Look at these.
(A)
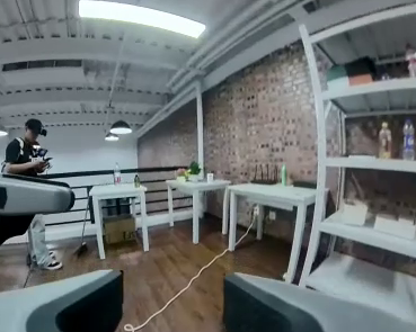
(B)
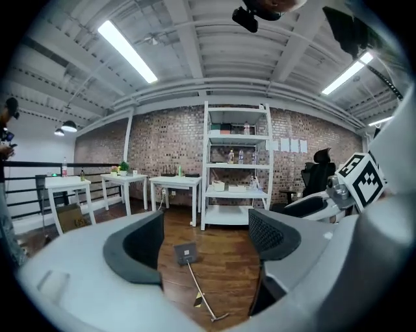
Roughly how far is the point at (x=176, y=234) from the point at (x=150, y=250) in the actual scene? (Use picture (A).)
0.54 m
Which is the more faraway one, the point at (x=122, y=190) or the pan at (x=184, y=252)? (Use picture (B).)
the point at (x=122, y=190)
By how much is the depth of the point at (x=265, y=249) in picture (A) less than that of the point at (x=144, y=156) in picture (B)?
0.28 m
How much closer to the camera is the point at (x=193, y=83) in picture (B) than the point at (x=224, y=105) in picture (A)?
1.13 m
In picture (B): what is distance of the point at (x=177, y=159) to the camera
2.01 m
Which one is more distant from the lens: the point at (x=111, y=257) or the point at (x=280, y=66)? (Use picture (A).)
the point at (x=280, y=66)
